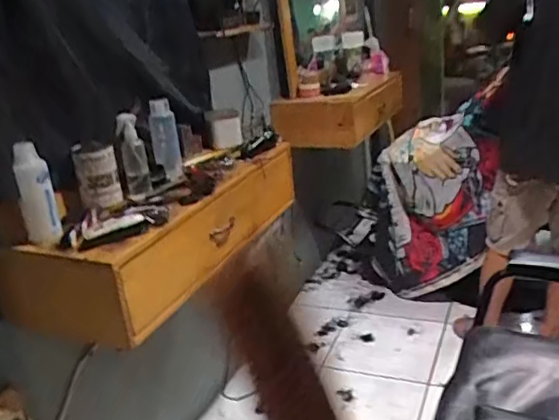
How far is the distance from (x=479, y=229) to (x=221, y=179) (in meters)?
1.265

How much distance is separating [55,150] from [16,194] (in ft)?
0.439

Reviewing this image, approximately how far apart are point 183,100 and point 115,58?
0.889 feet

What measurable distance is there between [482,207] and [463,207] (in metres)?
0.069

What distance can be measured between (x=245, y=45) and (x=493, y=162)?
1.015 meters

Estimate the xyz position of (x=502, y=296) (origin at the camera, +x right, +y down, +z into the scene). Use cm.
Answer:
(84.6, 32.8, 215.9)

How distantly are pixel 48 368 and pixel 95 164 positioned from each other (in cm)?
55.2

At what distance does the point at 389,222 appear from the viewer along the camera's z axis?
7.811ft

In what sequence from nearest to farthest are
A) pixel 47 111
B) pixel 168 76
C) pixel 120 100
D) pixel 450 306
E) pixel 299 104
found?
pixel 47 111
pixel 120 100
pixel 168 76
pixel 299 104
pixel 450 306

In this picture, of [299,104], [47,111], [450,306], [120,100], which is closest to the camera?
[47,111]

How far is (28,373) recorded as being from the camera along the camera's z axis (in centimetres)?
137.5

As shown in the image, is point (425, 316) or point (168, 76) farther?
point (425, 316)

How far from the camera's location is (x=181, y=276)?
139.4cm

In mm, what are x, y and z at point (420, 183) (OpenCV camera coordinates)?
(553, -102, 2231)

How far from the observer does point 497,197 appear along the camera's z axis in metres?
1.814

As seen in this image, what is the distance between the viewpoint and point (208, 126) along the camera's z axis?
5.201 ft

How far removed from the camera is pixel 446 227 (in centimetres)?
221.0

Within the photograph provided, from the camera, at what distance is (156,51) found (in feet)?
4.676

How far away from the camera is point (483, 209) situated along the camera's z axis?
7.118 ft

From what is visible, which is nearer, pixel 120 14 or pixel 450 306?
pixel 120 14

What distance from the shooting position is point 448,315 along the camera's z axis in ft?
7.484

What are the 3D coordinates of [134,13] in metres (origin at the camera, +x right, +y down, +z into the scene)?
(-0.344, -0.466, 1.351)

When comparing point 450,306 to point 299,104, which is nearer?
point 299,104
